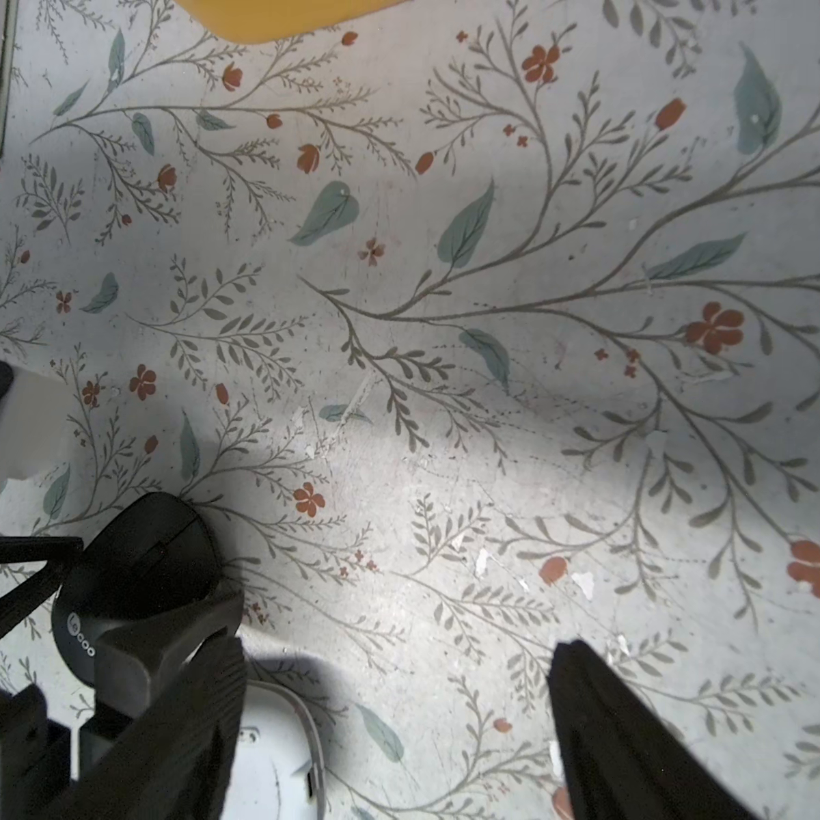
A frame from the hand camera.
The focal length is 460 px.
I need the approach-axis distance from the fingertips to the black mouse located at (142, 560). (Unit: cm) Format: JSON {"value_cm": 8.7}
Left/right offset of the black mouse located at (142, 560) with respect to the end effector, in cm? Format: JSON Use signs: + is right. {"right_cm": -11.4}
